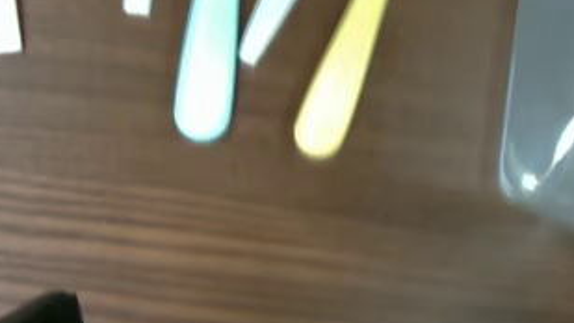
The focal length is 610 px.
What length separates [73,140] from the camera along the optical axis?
0.782 ft

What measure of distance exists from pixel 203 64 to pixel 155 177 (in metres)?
0.05

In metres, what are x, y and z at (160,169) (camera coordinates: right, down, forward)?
(-0.050, 0.003, 0.247)

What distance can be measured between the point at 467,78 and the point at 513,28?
0.116 feet

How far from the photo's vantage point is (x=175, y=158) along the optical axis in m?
0.25

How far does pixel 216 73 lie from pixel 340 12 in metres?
0.06

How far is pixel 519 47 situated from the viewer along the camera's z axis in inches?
11.00

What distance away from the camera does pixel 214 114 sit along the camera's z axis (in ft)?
0.79

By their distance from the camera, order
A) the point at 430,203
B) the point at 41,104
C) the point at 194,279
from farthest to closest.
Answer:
the point at 430,203, the point at 194,279, the point at 41,104

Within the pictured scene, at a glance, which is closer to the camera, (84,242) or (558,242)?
(84,242)

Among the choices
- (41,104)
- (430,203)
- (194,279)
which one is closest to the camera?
(41,104)

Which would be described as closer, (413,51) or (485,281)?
(413,51)

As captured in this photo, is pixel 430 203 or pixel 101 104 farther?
pixel 430 203

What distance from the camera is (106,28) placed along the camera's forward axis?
0.774ft

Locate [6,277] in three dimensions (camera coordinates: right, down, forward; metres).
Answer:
(-0.104, 0.043, 0.239)

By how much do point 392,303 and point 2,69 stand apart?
189 millimetres

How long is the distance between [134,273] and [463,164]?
0.498ft

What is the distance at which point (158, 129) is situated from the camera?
0.804 feet

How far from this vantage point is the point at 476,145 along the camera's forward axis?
0.28 metres

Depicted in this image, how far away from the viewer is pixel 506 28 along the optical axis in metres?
0.28

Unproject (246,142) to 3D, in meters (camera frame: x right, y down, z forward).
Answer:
(-0.016, -0.008, 0.254)

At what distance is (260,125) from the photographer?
255 millimetres
